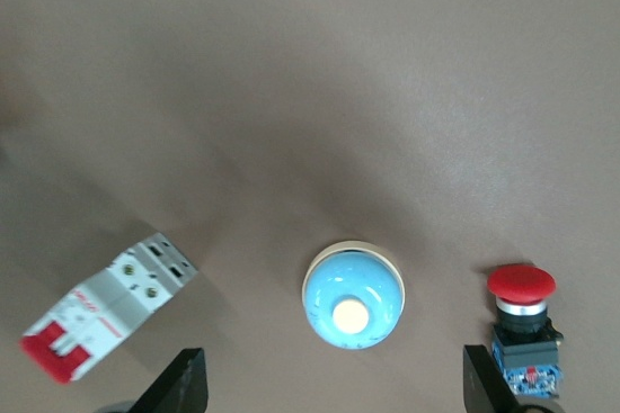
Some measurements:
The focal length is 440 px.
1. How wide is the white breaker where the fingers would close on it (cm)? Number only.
3.6
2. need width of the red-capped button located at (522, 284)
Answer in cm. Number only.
3.7
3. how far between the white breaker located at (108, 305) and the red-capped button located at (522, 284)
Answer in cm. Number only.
22.5
